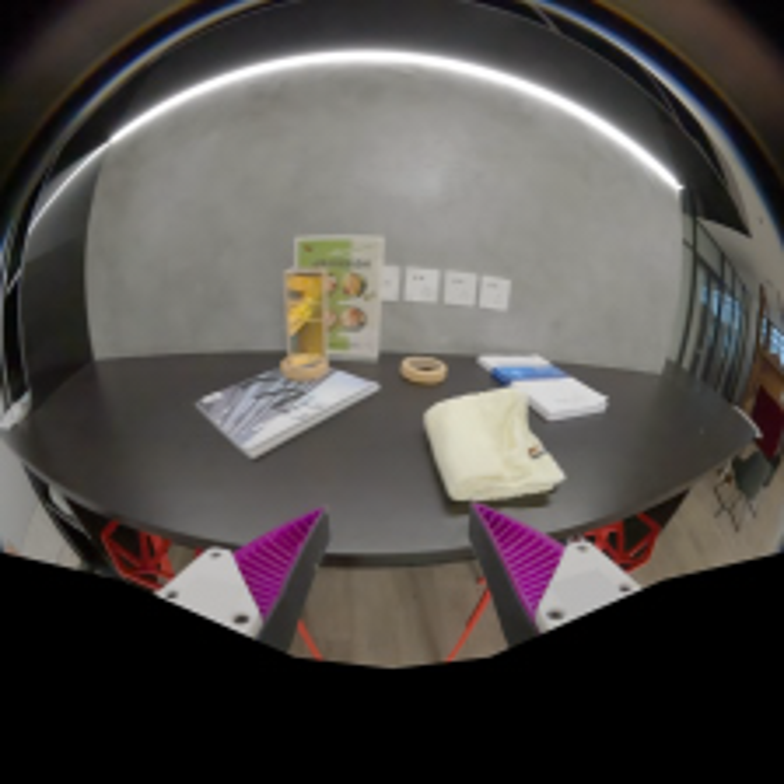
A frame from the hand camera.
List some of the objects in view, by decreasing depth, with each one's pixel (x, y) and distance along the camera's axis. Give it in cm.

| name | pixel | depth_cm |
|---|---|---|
| white wall socket | [495, 292] | 78.1 |
| white wall socket | [460, 288] | 77.0 |
| white wall socket | [421, 285] | 75.9 |
| white wall socket | [390, 274] | 74.1 |
| tan tape roll | [418, 369] | 72.3 |
| green and white poster | [351, 264] | 67.4 |
| blue and white book | [554, 393] | 61.7 |
| gray magazine | [264, 411] | 50.6 |
| cream folded towel | [484, 446] | 39.2 |

